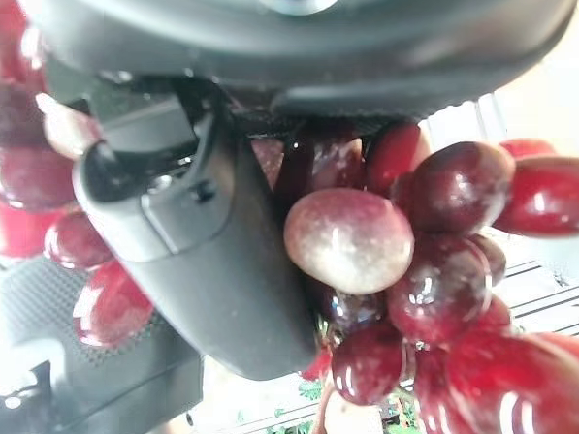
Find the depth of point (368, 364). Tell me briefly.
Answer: About 7.8 centimeters.
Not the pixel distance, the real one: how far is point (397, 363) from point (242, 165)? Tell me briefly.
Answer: Roughly 6.9 centimeters.
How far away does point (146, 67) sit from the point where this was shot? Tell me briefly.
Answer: Point (146, 67) sits about 4.9 centimeters away.
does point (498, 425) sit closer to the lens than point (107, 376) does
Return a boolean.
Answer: true
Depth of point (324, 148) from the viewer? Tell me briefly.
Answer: I'd estimate 7.1 centimeters.
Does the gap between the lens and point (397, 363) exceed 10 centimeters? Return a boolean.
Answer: false
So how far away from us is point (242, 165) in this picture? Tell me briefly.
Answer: It's roughly 6.0 centimeters from the lens.
